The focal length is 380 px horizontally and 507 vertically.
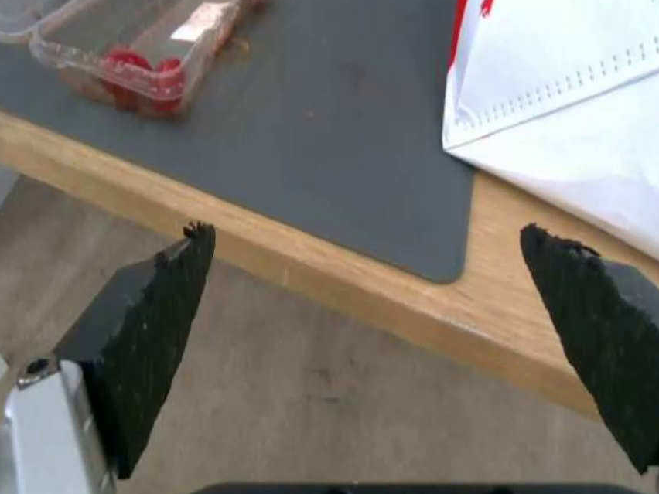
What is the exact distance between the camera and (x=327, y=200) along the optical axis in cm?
22.3

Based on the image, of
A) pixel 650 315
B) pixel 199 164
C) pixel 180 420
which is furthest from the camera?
pixel 180 420

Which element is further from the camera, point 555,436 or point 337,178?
point 555,436

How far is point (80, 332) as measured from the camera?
0.247ft

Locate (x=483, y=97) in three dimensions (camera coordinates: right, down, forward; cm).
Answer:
(9.3, -6.8, 22.0)

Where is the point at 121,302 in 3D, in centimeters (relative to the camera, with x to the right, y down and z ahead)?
(-4.5, 0.9, 8.1)

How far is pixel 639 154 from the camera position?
0.596 ft

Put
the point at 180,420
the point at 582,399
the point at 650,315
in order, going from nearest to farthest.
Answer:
the point at 650,315 → the point at 582,399 → the point at 180,420

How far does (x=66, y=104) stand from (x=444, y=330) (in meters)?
0.263

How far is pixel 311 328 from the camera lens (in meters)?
1.067

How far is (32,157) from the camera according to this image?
235 mm

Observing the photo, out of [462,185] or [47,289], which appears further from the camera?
[47,289]

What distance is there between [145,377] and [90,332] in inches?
0.55

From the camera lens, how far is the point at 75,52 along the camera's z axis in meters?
0.228

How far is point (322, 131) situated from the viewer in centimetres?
25.7

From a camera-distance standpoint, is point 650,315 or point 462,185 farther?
point 462,185

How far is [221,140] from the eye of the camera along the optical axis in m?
0.243

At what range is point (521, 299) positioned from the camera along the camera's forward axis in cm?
19.6

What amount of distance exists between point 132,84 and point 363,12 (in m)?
0.223

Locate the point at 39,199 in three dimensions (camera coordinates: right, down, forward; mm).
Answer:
(-935, -117, 1220)

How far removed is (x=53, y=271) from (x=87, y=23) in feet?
3.468

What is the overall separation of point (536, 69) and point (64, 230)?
1341 mm

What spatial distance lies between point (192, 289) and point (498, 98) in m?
0.190
